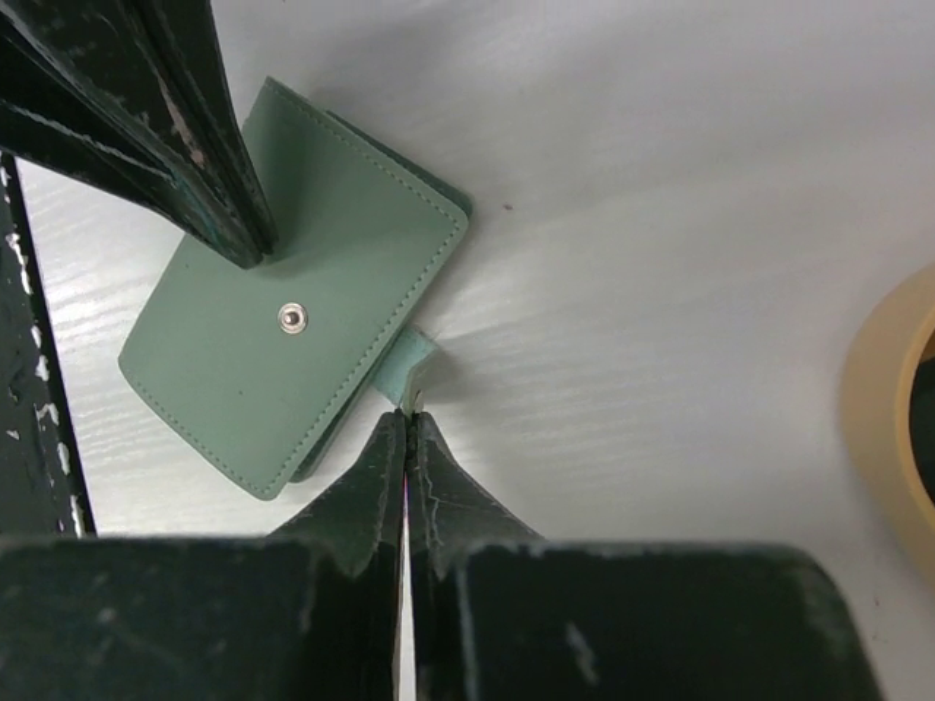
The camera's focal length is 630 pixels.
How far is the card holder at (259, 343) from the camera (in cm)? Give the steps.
Physical span ≈ 10.6 cm
Edge pixels: (189, 442), (375, 142)
Apparent span = √((375 − 189)² + (442 − 142)²) = 353 px
Depth = focal length × physical span / apparent span = 630 × 10.6 / 353 = 18.9 cm
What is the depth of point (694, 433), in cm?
16.7
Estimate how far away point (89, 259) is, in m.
0.23
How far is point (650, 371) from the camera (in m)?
0.17
